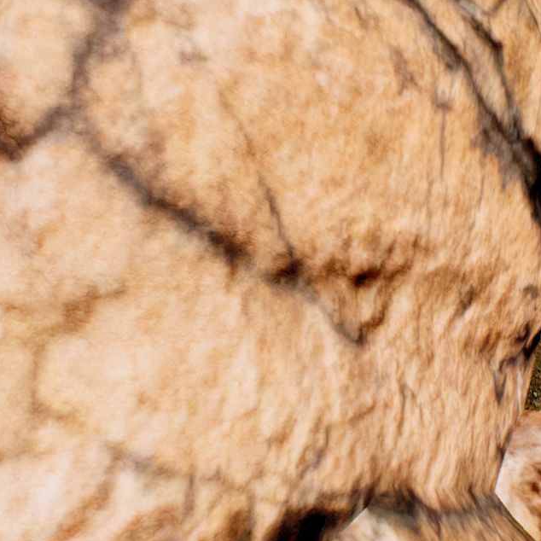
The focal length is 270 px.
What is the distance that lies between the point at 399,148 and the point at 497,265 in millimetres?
3370

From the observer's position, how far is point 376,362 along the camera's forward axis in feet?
10.6

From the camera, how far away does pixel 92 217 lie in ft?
6.32

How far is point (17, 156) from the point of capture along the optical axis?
1831 millimetres

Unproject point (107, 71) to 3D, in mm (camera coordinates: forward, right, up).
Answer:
(1998, -1196, 1458)

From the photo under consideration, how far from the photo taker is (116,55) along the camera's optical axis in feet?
6.63

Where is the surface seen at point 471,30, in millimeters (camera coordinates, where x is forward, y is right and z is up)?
(3870, 2849, 3406)

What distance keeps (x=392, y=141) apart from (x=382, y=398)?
3.04 meters

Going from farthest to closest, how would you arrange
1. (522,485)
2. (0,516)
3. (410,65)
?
(522,485) > (410,65) > (0,516)

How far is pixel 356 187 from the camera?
9.88ft

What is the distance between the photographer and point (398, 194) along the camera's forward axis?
3.37 metres

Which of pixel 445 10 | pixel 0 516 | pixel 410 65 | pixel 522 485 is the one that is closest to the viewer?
pixel 0 516

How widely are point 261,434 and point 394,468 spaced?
208 cm

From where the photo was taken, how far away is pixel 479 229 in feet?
14.6

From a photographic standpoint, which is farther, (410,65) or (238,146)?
(410,65)

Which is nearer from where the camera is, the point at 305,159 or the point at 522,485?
the point at 305,159

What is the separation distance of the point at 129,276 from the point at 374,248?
2.63 m

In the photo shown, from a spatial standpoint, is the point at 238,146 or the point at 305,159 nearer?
the point at 238,146

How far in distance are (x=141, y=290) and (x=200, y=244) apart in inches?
21.5

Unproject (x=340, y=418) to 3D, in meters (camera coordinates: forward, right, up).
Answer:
(2.83, 0.73, -1.54)

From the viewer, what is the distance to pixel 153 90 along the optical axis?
207 centimetres

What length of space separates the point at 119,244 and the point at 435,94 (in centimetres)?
413

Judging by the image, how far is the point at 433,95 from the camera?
350 centimetres
